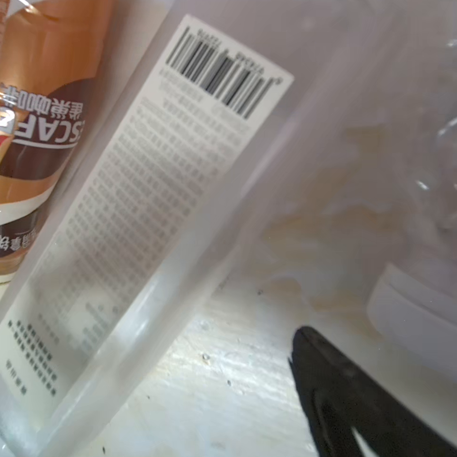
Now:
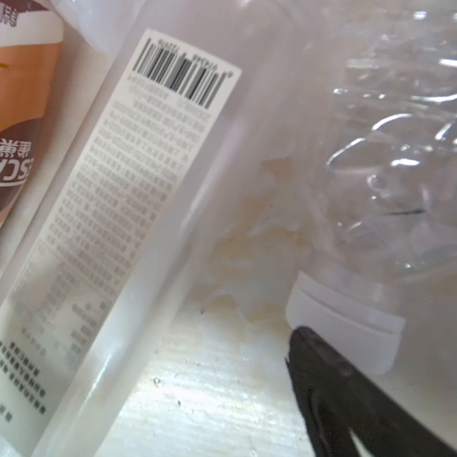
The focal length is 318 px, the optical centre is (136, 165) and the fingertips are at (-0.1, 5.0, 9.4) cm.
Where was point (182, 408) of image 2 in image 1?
[232, 388]
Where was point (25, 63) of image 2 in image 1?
[77, 16]
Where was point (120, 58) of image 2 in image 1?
[170, 19]
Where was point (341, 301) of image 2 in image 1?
[444, 302]
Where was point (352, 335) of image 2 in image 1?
out of view
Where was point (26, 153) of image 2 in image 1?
[78, 115]
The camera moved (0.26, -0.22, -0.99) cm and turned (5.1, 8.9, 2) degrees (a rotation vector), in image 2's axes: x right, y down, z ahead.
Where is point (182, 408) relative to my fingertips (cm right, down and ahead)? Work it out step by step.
In image 1: (232, 388)
Lens distortion: small
With the camera's turn undone = (232, 388) rotated by (-5.1, -8.9, -2) degrees = (193, 421)
Shift in y = 421 − 408 = 13 px
Pixels from centre = 421 − 165 = 256 px
Depth = (focal length × move down − pixels from centre × move ahead) ÷ shift = (318 × (-0.22) − 256 × (-0.99)) ÷ 13 = (-69.96 − (-253.44)) ÷ 13 = 183.48 ÷ 13 = 14.1 cm
Right of the camera ≈ 2.1 cm
Down from the camera ≈ 10.1 cm
From the fingertips = (right, down, depth) − fingertips = (2.1, 10.1, 14.1) − (-0.1, 5.0, 9.4) = (2.2, 5.1, 4.7) cm
Between the fingers? no
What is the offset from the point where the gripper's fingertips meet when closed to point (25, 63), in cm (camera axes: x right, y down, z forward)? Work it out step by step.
In image 1: (77, 16)
Lens distortion: small, but non-square pixels can throw off triangulation
Depth by eye ≈ 12.9 cm
Right of the camera ≈ -4.5 cm
Down from the camera ≈ -3.9 cm
From the fingertips = (right, down, depth) − fingertips = (-4.5, -3.9, 12.9) − (-0.1, 5.0, 9.4) = (-4.4, -8.9, 3.5) cm
Between the fingers? no
